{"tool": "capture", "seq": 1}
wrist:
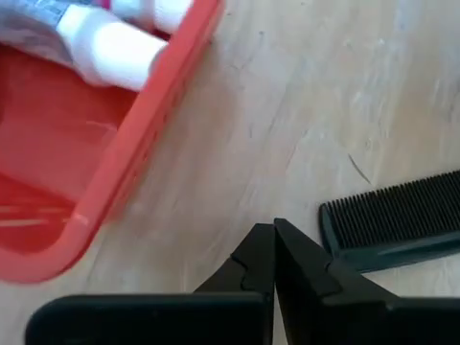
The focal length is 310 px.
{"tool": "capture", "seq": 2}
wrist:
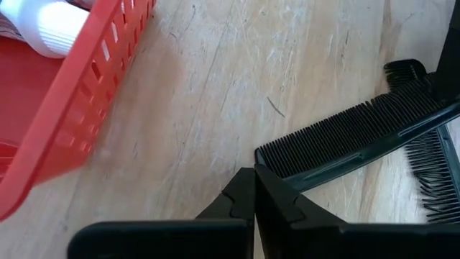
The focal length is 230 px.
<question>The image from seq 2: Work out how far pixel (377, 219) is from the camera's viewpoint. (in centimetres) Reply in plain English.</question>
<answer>The depth of pixel (377, 219) is 10.9 cm.</answer>
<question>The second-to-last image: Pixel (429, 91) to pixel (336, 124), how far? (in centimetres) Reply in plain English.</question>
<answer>Going straight from pixel (429, 91) to pixel (336, 124) covers 4.0 cm.</answer>
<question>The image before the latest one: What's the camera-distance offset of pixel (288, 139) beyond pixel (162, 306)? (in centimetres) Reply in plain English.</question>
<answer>The extra depth of pixel (288, 139) over pixel (162, 306) is 6.6 cm.</answer>
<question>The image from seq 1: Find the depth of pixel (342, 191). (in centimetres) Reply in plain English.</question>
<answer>The camera sees pixel (342, 191) at a depth of 10.0 cm.</answer>
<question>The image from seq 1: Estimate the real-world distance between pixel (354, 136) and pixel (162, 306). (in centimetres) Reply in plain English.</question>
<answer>In the real scene, pixel (354, 136) and pixel (162, 306) are separated by 8.9 cm, point to point.</answer>
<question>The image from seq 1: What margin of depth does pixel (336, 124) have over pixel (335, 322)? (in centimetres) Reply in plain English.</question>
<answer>Behind pixel (335, 322), at a greater camera distance, sits pixel (336, 124), by 5.3 cm.</answer>
